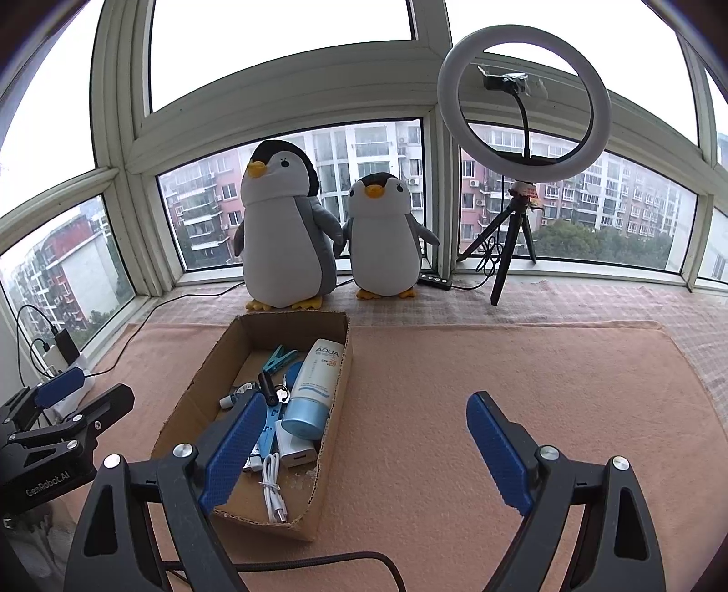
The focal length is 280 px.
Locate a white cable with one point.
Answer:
(272, 491)

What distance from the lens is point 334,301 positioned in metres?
0.512

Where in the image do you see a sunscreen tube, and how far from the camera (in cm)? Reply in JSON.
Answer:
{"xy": [314, 385], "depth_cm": 27.5}

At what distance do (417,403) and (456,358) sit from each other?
93 millimetres

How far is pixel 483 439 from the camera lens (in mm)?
88

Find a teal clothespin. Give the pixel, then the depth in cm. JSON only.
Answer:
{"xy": [279, 358], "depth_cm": 36.4}

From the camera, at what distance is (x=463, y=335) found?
39.8cm

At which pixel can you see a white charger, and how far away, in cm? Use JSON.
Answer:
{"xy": [296, 450], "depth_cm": 23.7}

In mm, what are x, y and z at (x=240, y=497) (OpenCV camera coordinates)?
(-125, 181, 216)

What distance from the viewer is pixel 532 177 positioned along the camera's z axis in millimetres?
346

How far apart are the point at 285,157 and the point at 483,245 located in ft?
1.253

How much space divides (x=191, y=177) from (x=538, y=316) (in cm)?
78.6

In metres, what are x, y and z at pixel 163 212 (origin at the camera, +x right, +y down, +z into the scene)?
(-0.522, -0.267, 0.554)

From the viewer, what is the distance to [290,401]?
26.1 centimetres

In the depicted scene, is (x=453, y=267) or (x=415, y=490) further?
(x=453, y=267)

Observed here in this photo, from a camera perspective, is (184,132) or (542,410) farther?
(184,132)

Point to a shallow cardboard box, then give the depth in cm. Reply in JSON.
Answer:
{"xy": [216, 372], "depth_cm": 31.7}

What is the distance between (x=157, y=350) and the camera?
0.425m

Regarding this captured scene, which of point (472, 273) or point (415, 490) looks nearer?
point (415, 490)

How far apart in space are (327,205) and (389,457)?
476 mm

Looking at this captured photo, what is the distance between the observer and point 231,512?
202mm

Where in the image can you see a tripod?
(523, 105)

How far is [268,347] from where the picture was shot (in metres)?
0.399
